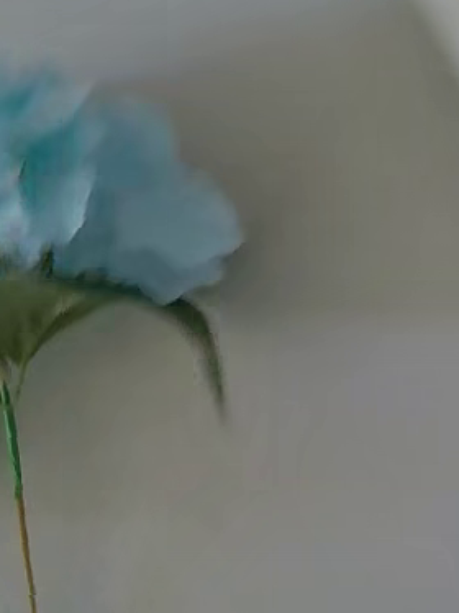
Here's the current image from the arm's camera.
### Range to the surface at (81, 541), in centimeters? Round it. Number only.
25

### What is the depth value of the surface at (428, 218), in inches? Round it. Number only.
9

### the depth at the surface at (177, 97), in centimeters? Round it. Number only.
25

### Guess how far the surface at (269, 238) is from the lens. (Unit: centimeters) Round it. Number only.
24

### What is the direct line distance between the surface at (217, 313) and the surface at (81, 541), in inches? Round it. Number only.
4

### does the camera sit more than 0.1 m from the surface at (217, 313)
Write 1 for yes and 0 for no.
1

